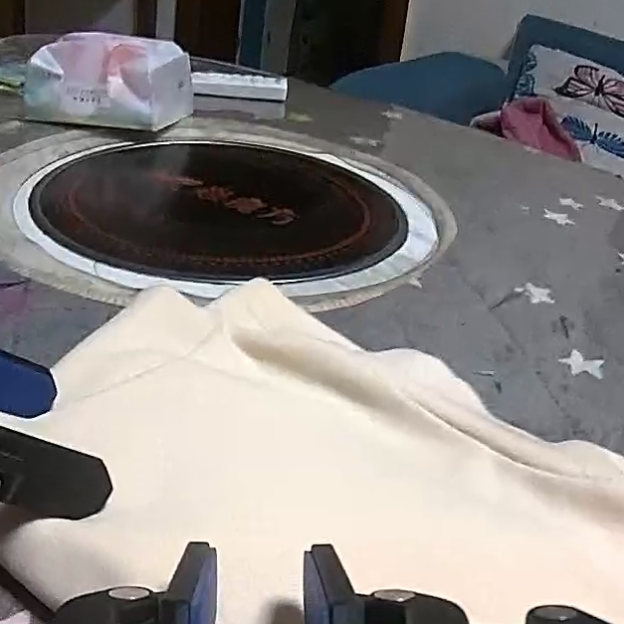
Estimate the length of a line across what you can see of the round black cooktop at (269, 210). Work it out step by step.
Actual span ≈ 23.5 cm
Edge pixels: (31, 210), (402, 210)
Span in pixels = 402 - 31 = 371 px
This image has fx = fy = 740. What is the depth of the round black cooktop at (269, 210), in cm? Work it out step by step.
Distance = focal length · actual span / span in pixels = 740 · 23.5 / 371 = 46.9 cm
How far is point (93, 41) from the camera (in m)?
0.530
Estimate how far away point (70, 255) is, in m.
0.377
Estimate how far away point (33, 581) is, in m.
0.184
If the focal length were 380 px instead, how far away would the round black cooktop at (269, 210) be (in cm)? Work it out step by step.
Distance = focal length · actual span / span in pixels = 380 · 23.5 / 371 = 24.1 cm
